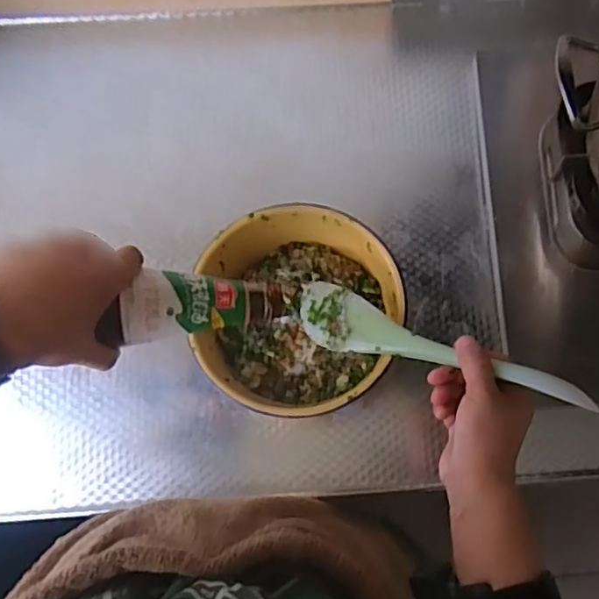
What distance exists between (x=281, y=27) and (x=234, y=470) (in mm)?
538

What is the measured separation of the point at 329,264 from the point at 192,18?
383 mm

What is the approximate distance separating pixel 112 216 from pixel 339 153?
0.270 meters

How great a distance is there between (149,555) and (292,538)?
0.090m

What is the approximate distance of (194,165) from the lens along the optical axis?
0.735 meters

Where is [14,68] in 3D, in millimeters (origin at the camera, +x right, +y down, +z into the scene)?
(-332, -267, 814)

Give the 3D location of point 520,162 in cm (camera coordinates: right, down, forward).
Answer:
(32.5, -19.8, 86.9)

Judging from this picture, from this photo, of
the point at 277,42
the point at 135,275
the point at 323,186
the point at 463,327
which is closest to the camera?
the point at 135,275

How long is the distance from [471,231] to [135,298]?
389 mm

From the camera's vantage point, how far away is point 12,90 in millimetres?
806

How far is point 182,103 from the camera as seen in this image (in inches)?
29.92

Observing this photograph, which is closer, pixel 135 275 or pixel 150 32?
pixel 135 275

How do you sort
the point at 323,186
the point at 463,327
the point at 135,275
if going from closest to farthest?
the point at 135,275, the point at 463,327, the point at 323,186

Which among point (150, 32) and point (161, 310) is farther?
point (150, 32)

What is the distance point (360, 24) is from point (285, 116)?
157mm

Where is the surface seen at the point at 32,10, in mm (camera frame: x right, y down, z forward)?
(-306, -332, 808)

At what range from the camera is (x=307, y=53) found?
0.776 metres

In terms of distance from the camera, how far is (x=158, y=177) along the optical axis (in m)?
0.741

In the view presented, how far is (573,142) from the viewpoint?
640 mm

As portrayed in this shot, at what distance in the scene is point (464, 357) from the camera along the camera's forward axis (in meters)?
0.450

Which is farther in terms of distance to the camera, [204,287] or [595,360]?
[595,360]

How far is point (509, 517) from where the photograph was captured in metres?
0.387

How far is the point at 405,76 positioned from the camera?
75.5 cm
